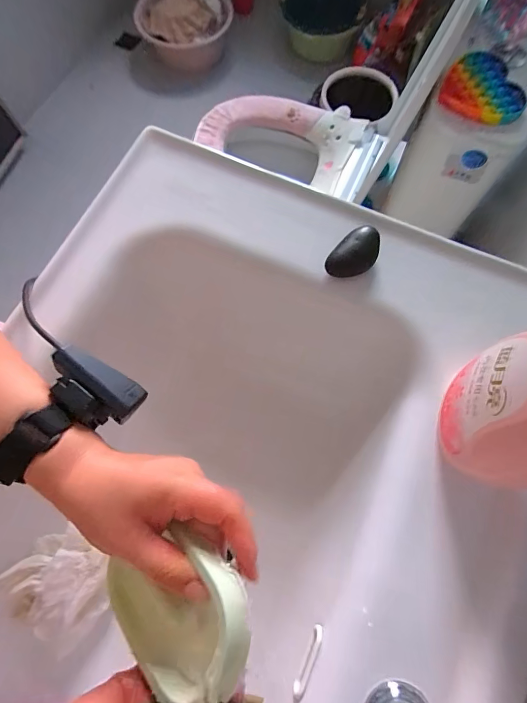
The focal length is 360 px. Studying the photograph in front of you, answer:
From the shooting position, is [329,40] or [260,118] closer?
[260,118]

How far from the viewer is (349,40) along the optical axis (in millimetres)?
1723

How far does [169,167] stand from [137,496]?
0.346 meters

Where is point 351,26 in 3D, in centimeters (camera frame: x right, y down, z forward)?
(39.3, -142.8, 161.5)

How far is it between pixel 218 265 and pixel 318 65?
1.861 meters

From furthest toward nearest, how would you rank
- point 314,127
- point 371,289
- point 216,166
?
1. point 314,127
2. point 216,166
3. point 371,289

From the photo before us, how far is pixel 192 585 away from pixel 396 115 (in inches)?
45.17

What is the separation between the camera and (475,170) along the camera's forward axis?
1.881 ft

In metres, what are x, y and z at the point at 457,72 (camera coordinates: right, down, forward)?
(0.290, -0.416, 0.543)

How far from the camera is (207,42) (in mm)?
1735

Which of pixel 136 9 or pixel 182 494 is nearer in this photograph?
pixel 182 494

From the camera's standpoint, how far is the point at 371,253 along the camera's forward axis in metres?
0.350

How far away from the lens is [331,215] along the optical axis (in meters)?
0.375

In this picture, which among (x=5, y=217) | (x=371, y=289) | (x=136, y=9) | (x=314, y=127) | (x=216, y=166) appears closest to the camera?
(x=371, y=289)

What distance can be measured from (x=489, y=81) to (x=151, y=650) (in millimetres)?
790

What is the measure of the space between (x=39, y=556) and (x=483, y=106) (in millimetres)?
806

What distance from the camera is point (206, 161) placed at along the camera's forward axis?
40.6 centimetres

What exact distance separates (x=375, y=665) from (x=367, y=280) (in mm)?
322

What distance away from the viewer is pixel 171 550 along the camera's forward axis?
0.226 meters

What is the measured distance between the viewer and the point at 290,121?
105.2cm

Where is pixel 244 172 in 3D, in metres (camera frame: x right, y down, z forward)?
(-0.020, -0.195, 0.400)

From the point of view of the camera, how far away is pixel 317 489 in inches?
15.71

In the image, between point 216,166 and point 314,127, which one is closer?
point 216,166
